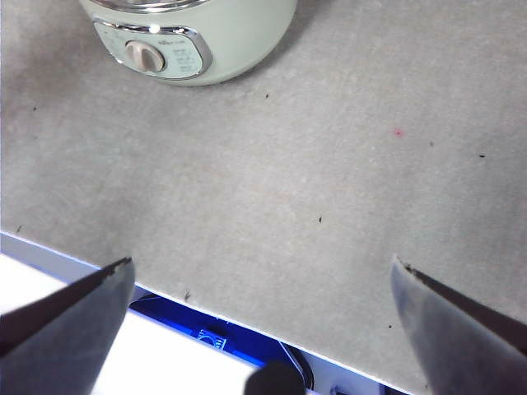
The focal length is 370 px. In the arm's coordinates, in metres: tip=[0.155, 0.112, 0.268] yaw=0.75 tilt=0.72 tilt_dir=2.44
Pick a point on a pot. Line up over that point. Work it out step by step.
Pot: at (190, 42)
Going straight down, the gripper lands at: (293, 306)
Offset right in the picture ≈ -0.093 m
Offset up in the picture ≈ 0.239 m
Picture right, in the arm's axes = (cos(yaw), sin(yaw)) = (cos(0.75), sin(0.75)) = (0.732, 0.682)
Picture up, in the arm's axes = (-sin(yaw), cos(yaw)) = (-0.682, 0.732)
Move = offset right · picture right + offset up · picture up = -0.093 · (0.732, 0.682) + 0.239 · (-0.682, 0.732) = (-0.231, 0.112) m
New position = tip + move = (0.155, 0.112) + (-0.231, 0.112) = (-0.076, 0.224) m
Length of the move = √((-0.231)² + 0.112²) = 0.257 m
Lined up already (within 0.02 m)? 0.257 ≥ 0.02, so no
